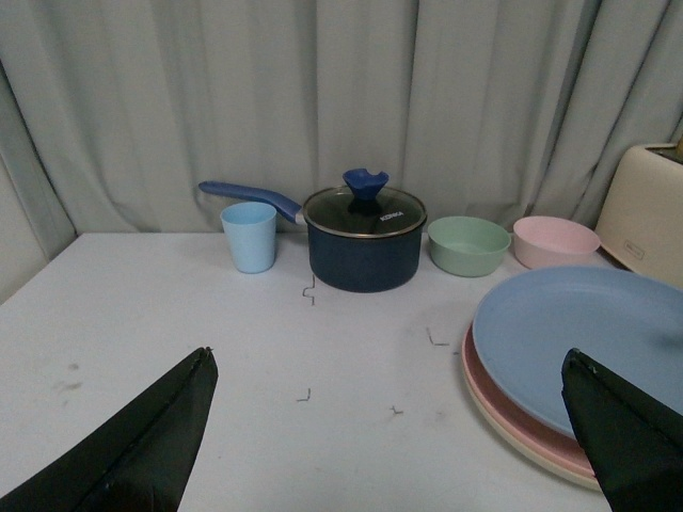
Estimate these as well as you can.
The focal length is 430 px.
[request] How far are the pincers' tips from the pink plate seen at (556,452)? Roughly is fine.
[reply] 30cm
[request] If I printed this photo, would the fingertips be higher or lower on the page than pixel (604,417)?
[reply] higher
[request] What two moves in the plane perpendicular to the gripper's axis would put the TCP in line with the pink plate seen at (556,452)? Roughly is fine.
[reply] 16cm to the right and 22cm down
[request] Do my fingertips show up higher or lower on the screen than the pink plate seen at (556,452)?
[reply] higher
